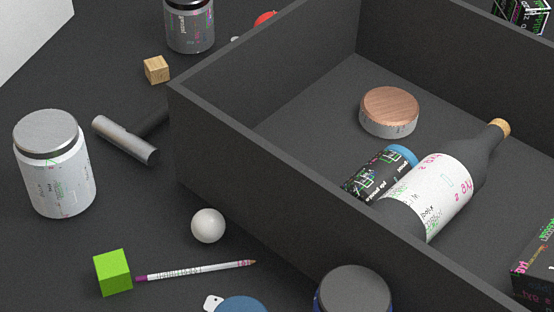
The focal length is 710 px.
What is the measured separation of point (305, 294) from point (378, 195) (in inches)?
5.94

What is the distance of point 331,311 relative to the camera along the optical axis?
0.699m

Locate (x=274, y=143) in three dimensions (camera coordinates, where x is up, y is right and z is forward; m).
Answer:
(0.018, -0.003, 1.014)

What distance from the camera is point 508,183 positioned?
973 millimetres

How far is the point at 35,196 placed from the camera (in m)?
0.883

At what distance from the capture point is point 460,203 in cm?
85.3

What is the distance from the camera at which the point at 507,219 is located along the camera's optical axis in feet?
3.047

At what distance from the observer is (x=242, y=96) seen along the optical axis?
0.967 metres

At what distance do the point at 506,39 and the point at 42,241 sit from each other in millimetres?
662

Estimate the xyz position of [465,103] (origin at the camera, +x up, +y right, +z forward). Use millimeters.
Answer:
(79, 283, 1063)

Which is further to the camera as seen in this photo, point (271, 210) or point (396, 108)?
point (396, 108)

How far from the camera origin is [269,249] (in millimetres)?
889

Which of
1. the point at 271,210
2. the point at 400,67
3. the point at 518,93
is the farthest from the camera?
the point at 400,67

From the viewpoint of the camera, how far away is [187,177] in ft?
3.080

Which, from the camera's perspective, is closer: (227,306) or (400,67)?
(227,306)

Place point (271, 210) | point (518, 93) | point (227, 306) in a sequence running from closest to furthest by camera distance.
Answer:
point (227, 306)
point (271, 210)
point (518, 93)

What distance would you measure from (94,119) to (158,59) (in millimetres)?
154

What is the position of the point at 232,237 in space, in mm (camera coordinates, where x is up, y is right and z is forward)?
(-104, -57, 900)

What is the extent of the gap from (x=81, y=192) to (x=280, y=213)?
26.1 centimetres

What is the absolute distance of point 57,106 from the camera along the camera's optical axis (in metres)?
1.060

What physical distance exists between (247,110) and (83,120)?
24.8 centimetres

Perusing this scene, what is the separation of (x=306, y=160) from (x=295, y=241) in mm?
183
